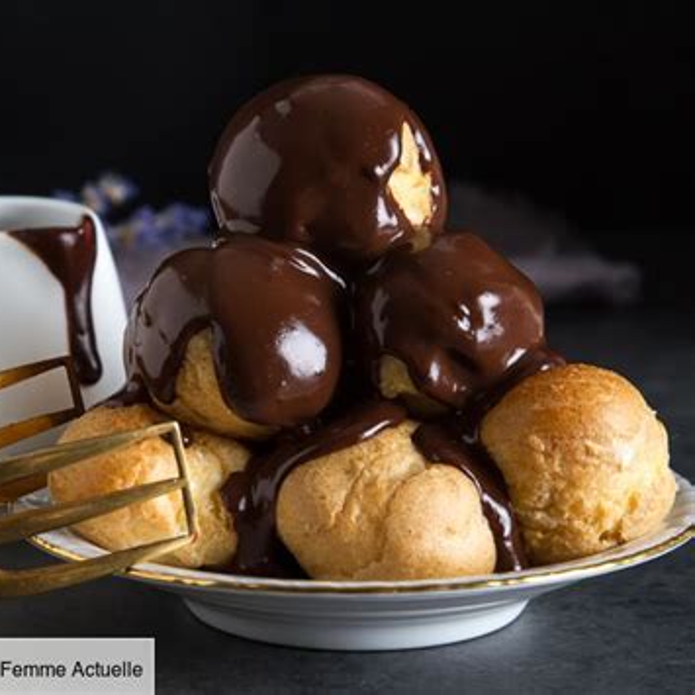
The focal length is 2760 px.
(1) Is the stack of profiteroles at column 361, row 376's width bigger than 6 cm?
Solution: Yes.
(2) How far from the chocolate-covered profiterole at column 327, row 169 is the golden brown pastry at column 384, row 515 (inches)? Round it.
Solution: Straight line: 3 in.
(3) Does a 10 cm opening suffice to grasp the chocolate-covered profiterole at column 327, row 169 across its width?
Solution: Yes.
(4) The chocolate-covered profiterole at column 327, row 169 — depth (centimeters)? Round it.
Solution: Estimated at 63 cm.
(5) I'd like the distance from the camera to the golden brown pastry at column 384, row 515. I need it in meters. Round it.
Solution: The depth is 0.61 m.
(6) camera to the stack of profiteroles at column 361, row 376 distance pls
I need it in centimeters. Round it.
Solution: Depth: 63 cm.
